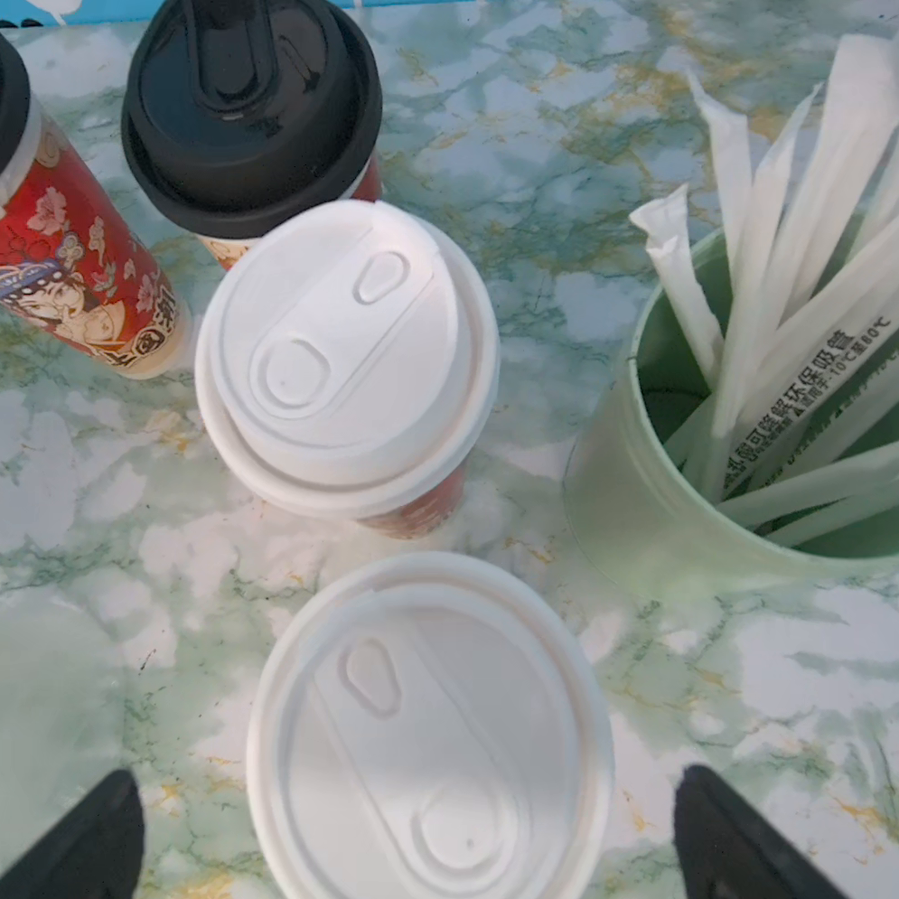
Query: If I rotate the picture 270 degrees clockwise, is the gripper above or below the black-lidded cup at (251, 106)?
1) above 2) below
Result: 1) above
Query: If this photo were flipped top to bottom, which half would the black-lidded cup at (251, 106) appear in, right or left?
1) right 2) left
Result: 2) left
